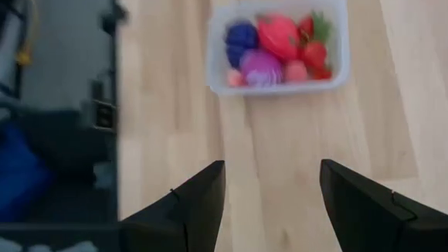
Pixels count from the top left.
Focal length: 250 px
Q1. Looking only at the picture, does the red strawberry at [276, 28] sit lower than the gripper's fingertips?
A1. No.

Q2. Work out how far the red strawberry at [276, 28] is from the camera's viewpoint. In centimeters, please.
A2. The red strawberry at [276, 28] sits about 30.1 cm away.

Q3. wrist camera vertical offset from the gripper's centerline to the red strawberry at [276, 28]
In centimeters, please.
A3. Should be 6.2 cm up.

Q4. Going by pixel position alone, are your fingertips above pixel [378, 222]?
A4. Yes.

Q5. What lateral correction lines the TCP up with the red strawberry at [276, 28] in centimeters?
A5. Estimate: 2.4 cm to the right.

